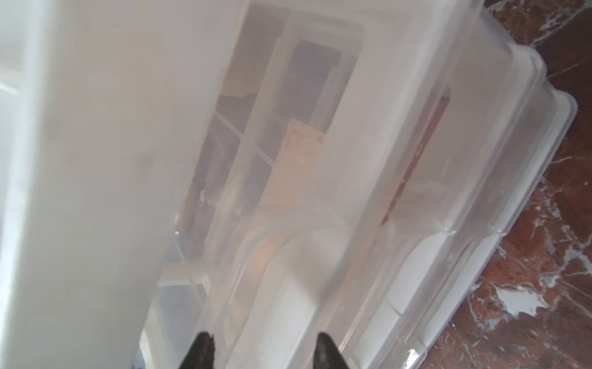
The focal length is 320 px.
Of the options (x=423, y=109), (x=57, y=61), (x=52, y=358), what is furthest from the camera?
(x=423, y=109)

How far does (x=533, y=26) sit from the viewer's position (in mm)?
198

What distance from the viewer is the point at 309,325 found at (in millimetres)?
115

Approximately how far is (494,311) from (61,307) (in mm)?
218

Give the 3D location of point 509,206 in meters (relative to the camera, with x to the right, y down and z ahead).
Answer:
(0.119, 0.011, 0.197)

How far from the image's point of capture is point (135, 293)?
0.07 meters

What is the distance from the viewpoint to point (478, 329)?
0.682 ft

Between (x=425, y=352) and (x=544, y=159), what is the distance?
5.09 inches

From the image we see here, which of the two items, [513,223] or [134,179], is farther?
[513,223]

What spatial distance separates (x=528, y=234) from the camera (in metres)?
0.19

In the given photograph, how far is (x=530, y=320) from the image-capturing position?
7.53 inches

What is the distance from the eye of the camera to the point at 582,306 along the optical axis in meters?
0.18

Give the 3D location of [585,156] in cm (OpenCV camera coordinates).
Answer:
(14.5, -1.4, 18.0)

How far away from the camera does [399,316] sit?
16.1cm

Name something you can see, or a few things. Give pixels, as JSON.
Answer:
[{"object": "top drawer", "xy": [356, 113]}, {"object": "postcards", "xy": [295, 162]}]

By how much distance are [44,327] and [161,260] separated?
1.01 inches

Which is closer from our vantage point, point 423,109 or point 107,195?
point 107,195

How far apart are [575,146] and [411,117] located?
0.458ft
